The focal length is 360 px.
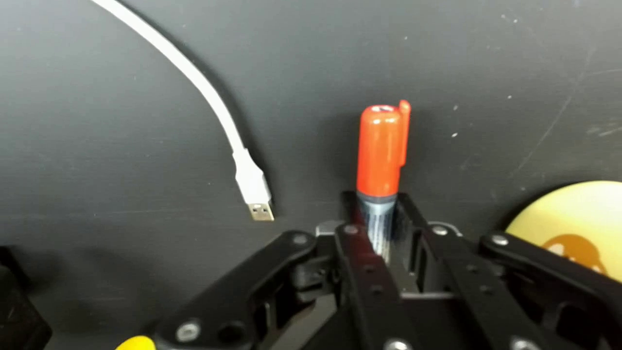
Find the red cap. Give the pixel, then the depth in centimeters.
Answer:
[381,146], 14.5 centimeters

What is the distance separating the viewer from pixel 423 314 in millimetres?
89

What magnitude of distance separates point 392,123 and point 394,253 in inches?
3.52

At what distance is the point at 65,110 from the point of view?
0.167 m

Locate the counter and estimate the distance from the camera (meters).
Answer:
(97, 161), 0.178 meters

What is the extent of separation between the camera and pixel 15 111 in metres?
0.167

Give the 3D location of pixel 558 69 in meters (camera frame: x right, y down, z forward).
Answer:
(0.110, -0.048, 0.159)

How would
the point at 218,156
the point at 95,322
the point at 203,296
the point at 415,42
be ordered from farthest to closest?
the point at 95,322 > the point at 218,156 > the point at 415,42 > the point at 203,296

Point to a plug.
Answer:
(252, 183)

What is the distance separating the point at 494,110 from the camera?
0.167 metres

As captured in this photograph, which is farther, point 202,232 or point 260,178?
point 202,232

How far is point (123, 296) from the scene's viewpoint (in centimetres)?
21.4

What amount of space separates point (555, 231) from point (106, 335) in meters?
0.265

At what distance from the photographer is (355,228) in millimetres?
128

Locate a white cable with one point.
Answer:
[194,79]

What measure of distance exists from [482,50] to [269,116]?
3.89 inches

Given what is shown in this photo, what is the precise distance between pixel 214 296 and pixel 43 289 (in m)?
0.183

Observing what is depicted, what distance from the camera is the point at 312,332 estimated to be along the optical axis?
8.89 inches

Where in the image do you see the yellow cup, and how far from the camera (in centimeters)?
[573, 213], 17.1 centimeters

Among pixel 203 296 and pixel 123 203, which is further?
pixel 123 203

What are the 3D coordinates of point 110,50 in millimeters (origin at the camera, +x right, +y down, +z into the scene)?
(-88, -55, 156)

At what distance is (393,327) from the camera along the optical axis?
7.4 cm
